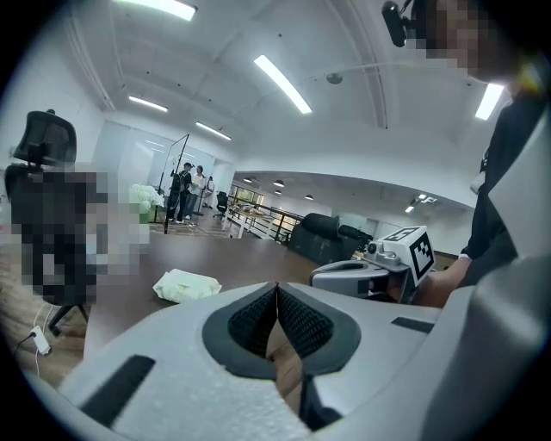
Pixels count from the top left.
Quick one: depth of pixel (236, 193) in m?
about 5.14m
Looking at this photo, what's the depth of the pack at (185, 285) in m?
about 0.30m
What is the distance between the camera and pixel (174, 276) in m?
about 0.33m
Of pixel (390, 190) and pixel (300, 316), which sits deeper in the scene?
pixel (390, 190)
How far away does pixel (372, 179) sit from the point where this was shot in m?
about 2.15m
